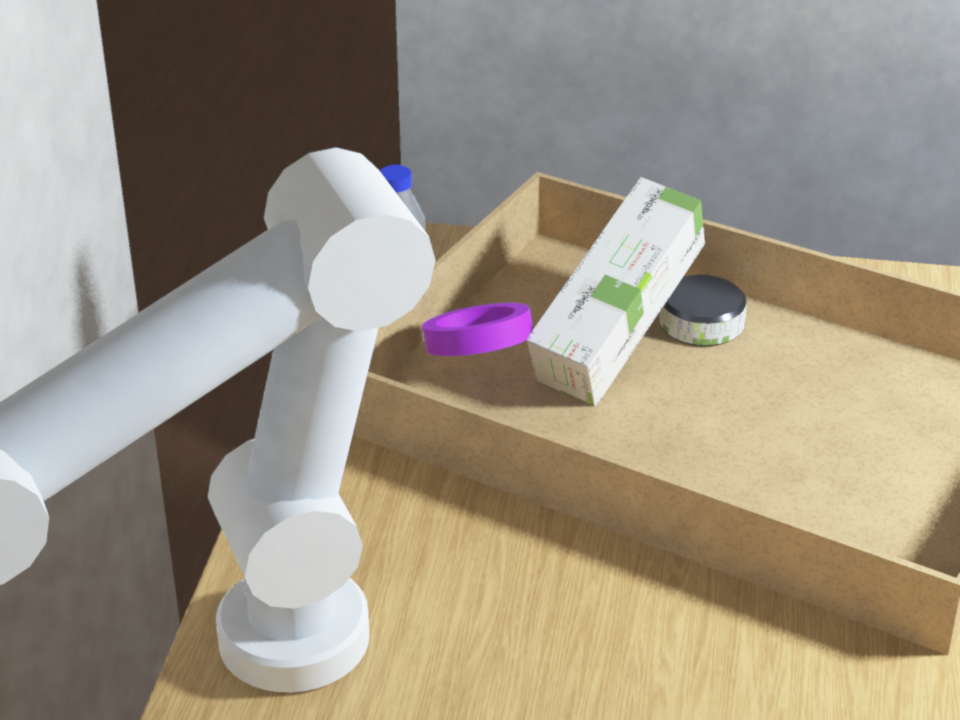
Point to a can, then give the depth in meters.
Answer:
[704, 311], 1.822 meters

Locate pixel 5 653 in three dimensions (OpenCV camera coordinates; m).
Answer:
(-0.479, 0.296, 1.874)

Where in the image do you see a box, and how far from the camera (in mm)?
(617, 291), 1739 mm

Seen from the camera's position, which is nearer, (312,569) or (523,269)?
(312,569)

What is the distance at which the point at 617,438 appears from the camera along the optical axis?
1714 millimetres

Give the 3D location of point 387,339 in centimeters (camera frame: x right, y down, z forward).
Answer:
(-8.8, -2.0, 177.5)

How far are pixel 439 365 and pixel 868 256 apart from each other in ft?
2.403

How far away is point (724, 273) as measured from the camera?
1906 mm

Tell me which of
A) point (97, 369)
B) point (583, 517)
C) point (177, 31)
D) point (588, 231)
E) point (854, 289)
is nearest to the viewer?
point (97, 369)

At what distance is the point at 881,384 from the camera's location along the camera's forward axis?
1781mm

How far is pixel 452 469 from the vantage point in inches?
66.06

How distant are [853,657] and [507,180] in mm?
998

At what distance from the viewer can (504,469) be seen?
5.390 feet

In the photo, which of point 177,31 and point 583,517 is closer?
point 583,517

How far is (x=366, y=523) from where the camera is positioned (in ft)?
5.322

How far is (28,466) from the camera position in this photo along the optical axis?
3.962 feet

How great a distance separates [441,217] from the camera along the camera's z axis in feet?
7.796

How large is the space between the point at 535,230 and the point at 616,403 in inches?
12.15

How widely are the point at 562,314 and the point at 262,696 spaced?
0.483m
